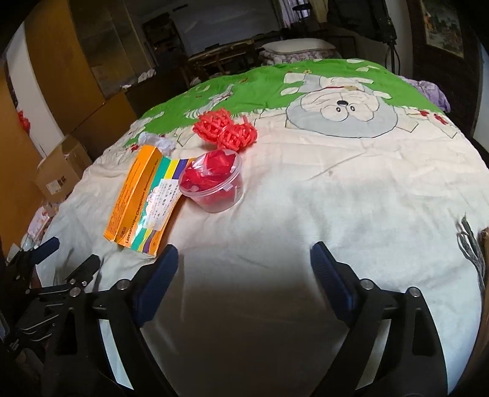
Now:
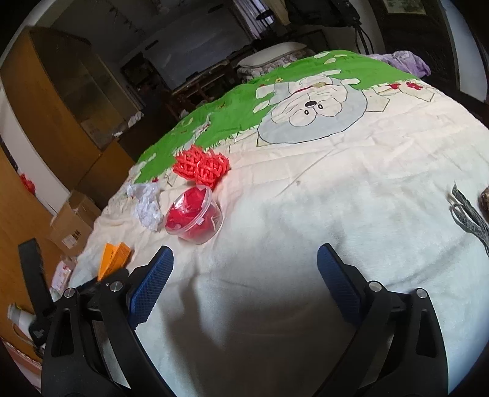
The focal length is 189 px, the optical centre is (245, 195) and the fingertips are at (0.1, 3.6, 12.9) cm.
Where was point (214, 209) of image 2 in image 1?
[239, 178]
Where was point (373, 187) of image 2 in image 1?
[399, 197]
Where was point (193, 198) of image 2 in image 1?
[216, 161]
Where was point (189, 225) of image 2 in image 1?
[213, 190]
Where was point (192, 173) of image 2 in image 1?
[215, 135]
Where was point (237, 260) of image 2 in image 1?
[260, 238]
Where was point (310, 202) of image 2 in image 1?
[343, 195]
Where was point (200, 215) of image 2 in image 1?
[228, 181]
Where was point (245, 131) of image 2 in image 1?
[272, 109]
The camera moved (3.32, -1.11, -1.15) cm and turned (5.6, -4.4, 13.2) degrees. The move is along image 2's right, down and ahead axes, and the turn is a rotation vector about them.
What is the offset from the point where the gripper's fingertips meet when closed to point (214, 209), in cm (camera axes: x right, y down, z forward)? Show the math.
Match in image 1: (239, 178)
Lens distortion: small
Corrected for the turn = (239, 178) rotated by (-5.6, 4.4, -13.2) degrees = (252, 197)
Disparity in x = 252 - 214 = 38 px
Pixels from centre = 252 - 245 = 7 px
Depth = (focal length · move right - pixels from centre · move ahead) / disparity = (189 · 3.32 - 7 · (-1.15)) / 38 = (627.48 - (-8.05)) / 38 = 635.53 / 38 = 16.7 cm
Right of the camera = (x - centre x) · depth / focal length = (214 - 245) · 16.7 / 189 = -2.7 cm
Down from the camera = (y - centre y) · depth / focal length = (209 - 195) · 16.7 / 189 = 1.2 cm
Offset = (right, down, depth) - fingertips = (-2.7, 1.2, 16.7) - (0.1, 3.6, 12.9) = (-2.8, -2.4, 3.8) cm
If I closed now, would that point be between the fingertips? no
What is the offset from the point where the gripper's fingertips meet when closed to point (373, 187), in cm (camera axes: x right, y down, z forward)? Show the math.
Match in image 1: (399, 197)
Lens distortion: too large to triangulate
Depth by eye ≈ 11.3 cm
Right of the camera ≈ 9.2 cm
Down from the camera ≈ -0.5 cm
Offset = (right, down, depth) - fingertips = (9.2, -0.5, 11.3) - (0.1, 3.6, 12.9) = (9.1, -4.1, -1.6) cm
If I closed now, would that point be between the fingertips? no
